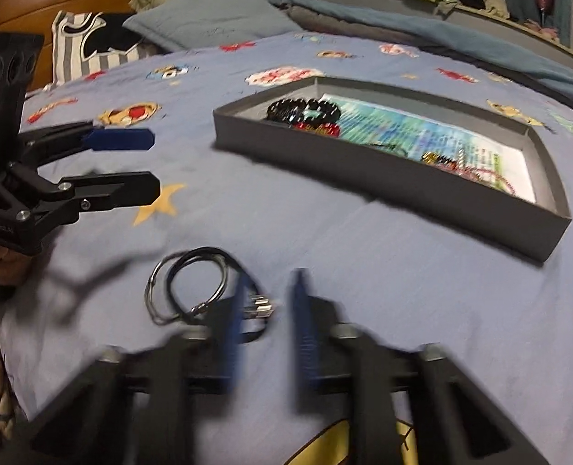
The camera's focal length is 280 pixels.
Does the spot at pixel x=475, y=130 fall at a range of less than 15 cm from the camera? no
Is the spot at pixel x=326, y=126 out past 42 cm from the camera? no
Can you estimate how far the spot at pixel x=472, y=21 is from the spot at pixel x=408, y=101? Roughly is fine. 212 cm
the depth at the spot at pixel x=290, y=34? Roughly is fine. 93 cm
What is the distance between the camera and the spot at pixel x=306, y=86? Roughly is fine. 33 cm
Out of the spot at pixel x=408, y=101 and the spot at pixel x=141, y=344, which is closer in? the spot at pixel x=141, y=344
